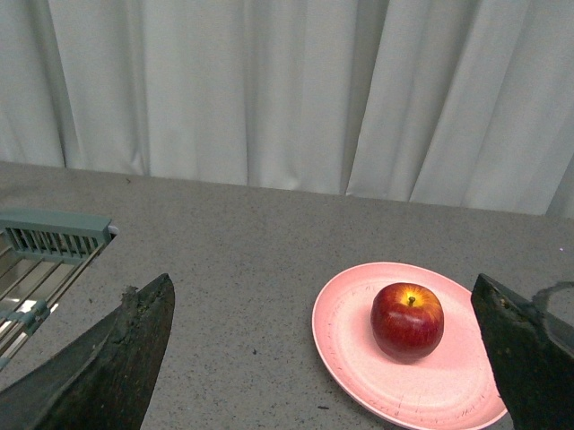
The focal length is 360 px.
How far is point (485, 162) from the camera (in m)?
0.664
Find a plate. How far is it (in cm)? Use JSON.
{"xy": [445, 391], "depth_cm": 37.4}
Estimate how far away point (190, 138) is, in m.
0.702
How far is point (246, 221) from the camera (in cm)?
63.2
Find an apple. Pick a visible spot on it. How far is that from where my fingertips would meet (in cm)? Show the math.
Where the fingertips would meet: at (322, 285), depth ≈ 10.2 cm
Apple: at (407, 315), depth ≈ 36.7 cm
Forward = object depth − fingertip depth = 36.7 − 10.2 = 26.5 cm
Right of the fingertips ≈ 11.5 cm
Down from the fingertips ≈ 8.0 cm
Distance = √(forward² + right² + down²) = √(26.5² + 11.5² + 8.0²) = 30.0 cm
